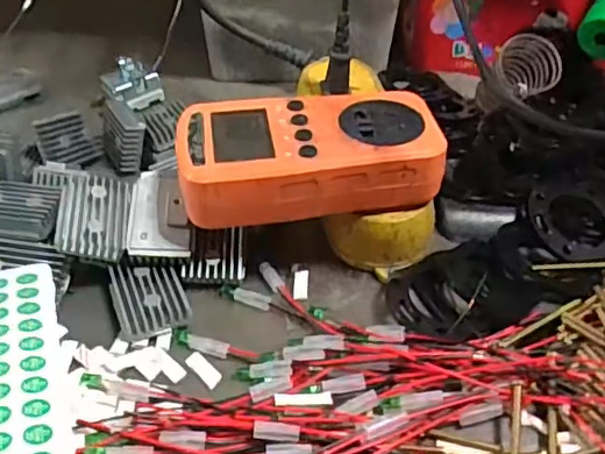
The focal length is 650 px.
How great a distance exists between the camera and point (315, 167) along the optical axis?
29.9 centimetres

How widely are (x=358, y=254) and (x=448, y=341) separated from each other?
0.066 metres

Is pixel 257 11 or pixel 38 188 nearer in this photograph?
pixel 38 188

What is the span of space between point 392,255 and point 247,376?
0.097 meters

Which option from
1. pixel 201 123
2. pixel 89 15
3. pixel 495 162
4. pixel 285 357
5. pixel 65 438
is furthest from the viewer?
pixel 89 15

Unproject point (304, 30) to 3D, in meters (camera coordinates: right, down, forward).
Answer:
(0.001, -0.148, 0.489)

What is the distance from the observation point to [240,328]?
1.047 feet

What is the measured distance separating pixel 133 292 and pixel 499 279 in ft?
0.603

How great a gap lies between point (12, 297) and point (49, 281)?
0.019 m

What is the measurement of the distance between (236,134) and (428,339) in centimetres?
13.4

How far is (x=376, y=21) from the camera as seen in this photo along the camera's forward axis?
0.489 m

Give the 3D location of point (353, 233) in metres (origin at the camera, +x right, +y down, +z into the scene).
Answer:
(0.026, 0.003, 0.331)

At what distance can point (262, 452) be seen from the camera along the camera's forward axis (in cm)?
25.9

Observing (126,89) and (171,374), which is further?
(126,89)

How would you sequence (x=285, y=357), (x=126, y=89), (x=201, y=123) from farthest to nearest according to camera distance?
(x=126, y=89) → (x=201, y=123) → (x=285, y=357)

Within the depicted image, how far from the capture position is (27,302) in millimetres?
293

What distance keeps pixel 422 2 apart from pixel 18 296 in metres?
0.355

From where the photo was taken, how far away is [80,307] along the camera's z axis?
1.082 feet

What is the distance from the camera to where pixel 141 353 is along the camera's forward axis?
30.3cm

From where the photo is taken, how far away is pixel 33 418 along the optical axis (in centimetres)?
23.0

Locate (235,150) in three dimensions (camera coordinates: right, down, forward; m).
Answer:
(-0.032, -0.036, 0.307)

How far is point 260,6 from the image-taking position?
49.9cm

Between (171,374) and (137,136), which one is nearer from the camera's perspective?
(171,374)
